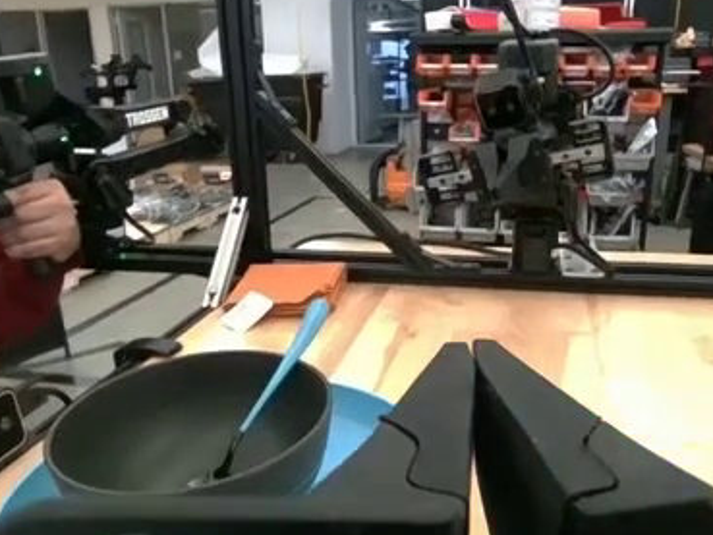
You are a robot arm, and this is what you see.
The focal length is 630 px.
Operator: Say the depth of point 650,138. Round it.
Robot: about 2.2 m
Operator: How much distance lies between point 650,138 and point 4,228, point to point? Round it.
Robot: about 2.2 m
Operator: What's the range from the camera to point 634,87? Round it.
Robot: about 2.2 m
